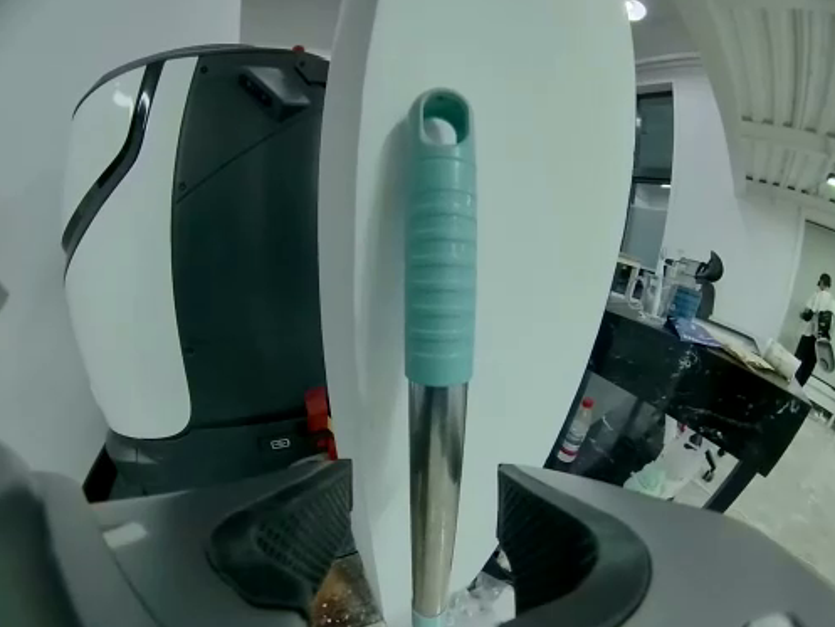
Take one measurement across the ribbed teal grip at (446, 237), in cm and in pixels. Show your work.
Actual size ≈ 2.0 cm
Endpoints: (405, 237), (476, 237)
Size in the image = 476 - 405 = 71 px
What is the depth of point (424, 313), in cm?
7.0
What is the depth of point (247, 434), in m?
0.484
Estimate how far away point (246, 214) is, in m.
0.372
